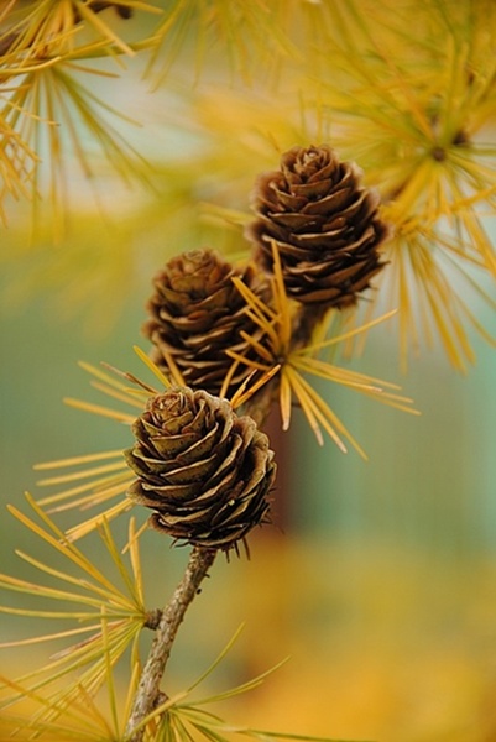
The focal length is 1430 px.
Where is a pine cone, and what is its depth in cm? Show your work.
Position in the image: (200, 469)
Endpoints: (158, 395), (241, 538)
Span in the image = sqrt((241 - 158)^2 + (538 - 395)^2) = 165 px
True span: about 2.8 cm
Distance = focal length * true span / span in the image = 1430 * 2.8 / 165 = 24.3 cm
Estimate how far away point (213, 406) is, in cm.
24.4
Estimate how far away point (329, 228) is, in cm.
27.6
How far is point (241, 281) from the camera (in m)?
0.286
